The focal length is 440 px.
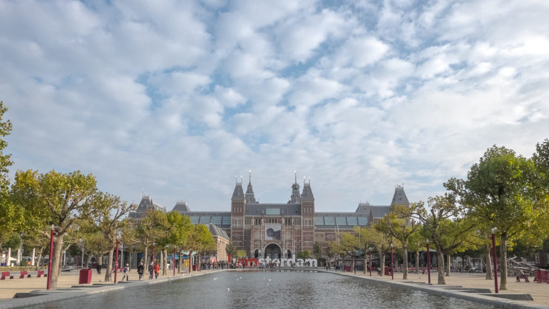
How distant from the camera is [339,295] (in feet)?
83.8

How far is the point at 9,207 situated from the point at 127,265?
67.6ft

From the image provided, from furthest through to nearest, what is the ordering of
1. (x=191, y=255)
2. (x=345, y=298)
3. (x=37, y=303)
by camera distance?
(x=191, y=255), (x=345, y=298), (x=37, y=303)

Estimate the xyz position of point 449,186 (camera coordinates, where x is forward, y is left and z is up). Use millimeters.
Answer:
(29922, -11854, -2203)

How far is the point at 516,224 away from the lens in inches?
1046

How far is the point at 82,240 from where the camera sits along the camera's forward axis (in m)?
79.0

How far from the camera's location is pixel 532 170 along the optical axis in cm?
2600

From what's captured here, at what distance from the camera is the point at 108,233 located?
3588 cm

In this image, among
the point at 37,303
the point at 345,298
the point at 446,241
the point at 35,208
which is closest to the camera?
the point at 37,303

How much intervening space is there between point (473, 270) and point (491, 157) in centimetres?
4931

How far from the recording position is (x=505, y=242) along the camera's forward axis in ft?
92.2

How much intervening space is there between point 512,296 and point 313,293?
36.0 ft

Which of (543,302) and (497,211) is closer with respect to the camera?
(543,302)

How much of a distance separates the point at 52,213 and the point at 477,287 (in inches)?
1190

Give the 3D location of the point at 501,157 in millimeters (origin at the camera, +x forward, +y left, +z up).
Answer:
(26797, -13779, -179)

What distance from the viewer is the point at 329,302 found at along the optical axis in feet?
70.5

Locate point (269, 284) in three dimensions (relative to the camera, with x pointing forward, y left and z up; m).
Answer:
(37.47, 0.39, -11.06)

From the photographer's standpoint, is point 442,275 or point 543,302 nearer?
point 543,302

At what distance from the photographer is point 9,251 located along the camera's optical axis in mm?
75438

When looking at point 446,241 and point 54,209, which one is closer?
point 54,209

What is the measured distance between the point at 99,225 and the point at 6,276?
674 inches

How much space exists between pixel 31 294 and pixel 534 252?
2652 inches

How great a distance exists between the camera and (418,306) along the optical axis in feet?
63.2
